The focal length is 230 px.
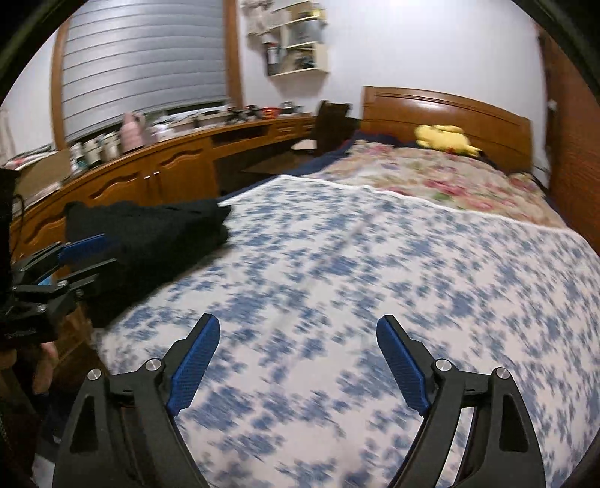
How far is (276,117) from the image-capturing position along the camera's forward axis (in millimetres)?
1635

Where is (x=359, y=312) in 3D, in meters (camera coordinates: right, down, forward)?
(0.080, 0.073, 0.297)

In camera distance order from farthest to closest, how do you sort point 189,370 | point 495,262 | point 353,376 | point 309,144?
point 309,144, point 495,262, point 353,376, point 189,370

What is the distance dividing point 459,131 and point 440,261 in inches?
53.83

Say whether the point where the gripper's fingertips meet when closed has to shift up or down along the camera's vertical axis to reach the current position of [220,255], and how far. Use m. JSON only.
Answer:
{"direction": "up", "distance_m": 0.041}

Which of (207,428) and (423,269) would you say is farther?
(423,269)

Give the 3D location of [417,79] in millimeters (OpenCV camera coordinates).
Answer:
(890, -1343, 1188)

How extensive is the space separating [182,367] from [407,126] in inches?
71.11

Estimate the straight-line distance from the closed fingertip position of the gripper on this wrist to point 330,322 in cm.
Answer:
16.8

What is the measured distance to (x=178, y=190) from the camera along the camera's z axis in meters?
1.02

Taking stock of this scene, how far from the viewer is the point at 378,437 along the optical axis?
15.8 centimetres

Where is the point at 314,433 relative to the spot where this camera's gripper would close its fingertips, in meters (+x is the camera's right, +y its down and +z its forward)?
(0.012, 0.126, 0.040)

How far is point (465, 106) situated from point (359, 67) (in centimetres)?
88.8

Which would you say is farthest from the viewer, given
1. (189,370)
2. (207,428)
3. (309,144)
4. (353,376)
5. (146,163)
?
(309,144)

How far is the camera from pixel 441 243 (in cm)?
40.6

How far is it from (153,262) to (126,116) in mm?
1109

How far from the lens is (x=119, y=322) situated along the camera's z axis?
0.872 ft

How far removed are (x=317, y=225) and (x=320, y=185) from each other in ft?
0.96

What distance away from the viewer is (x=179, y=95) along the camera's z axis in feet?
3.83

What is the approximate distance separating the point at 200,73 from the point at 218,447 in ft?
6.44

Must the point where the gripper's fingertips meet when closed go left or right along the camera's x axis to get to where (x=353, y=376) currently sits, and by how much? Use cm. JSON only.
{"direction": "right", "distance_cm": 5.7}

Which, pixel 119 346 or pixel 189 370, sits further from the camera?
pixel 119 346

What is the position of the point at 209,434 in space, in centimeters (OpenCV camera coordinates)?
(-8.5, 16.6, 15.9)

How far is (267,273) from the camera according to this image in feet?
1.17

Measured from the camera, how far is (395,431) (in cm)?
16.1

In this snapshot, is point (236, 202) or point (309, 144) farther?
point (309, 144)

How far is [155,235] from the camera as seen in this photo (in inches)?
13.64
